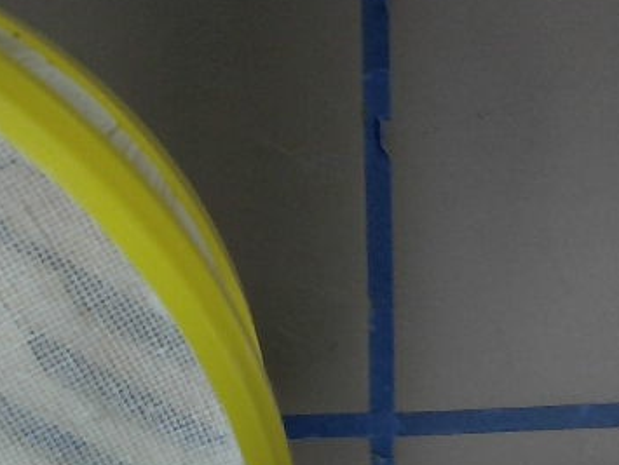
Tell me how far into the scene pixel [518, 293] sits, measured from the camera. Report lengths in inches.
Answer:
~12.8 in
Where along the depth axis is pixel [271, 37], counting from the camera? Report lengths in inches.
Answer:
~11.8 in
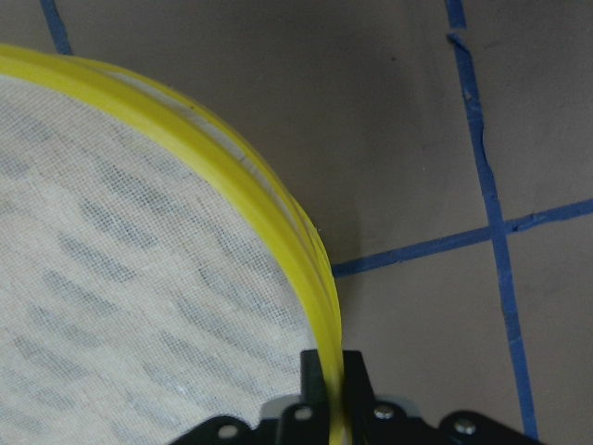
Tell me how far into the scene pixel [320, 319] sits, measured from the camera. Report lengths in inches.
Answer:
~5.3 in
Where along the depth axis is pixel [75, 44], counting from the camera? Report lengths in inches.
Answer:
~10.6 in
